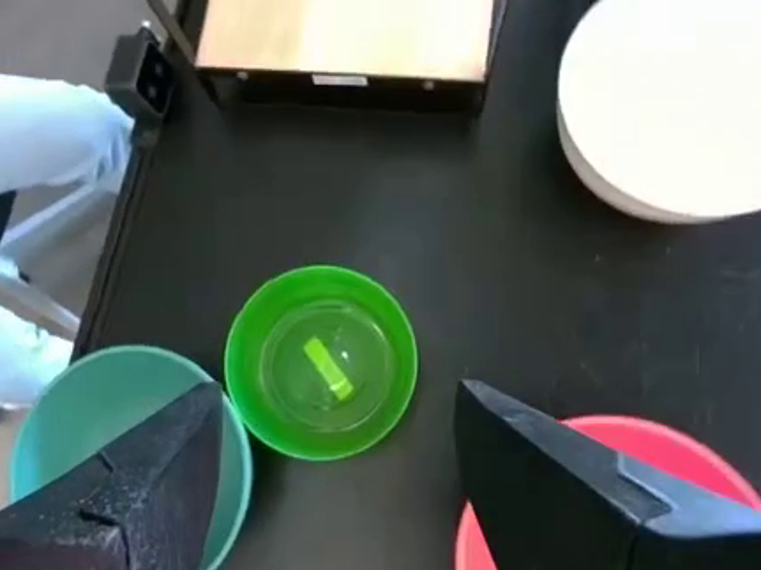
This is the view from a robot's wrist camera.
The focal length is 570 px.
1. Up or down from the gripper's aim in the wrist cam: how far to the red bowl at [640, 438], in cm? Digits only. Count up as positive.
-10.5
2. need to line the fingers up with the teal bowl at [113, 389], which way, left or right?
left
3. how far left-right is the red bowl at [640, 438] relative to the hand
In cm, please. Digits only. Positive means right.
+16.3
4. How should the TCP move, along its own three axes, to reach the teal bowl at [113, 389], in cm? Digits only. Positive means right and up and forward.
-12.9, -11.7, +23.1
